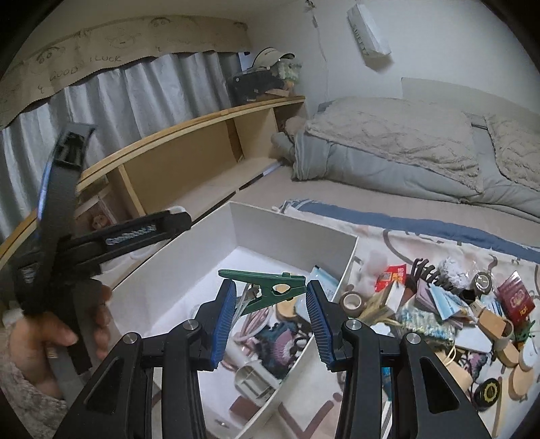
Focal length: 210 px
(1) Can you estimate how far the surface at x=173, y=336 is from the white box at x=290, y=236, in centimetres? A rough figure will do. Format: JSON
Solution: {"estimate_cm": 32}
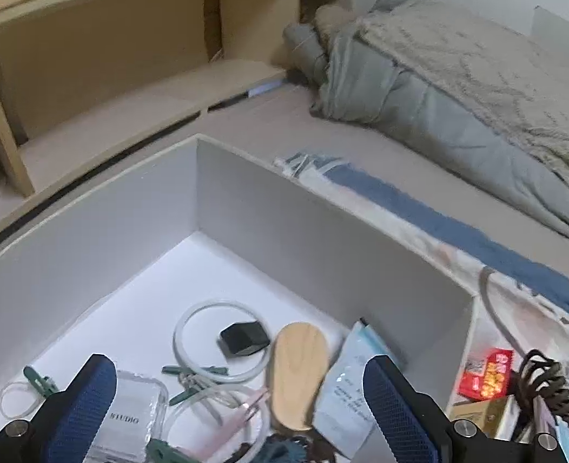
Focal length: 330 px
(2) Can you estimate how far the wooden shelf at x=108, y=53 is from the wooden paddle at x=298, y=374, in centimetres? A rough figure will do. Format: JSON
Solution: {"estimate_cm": 73}
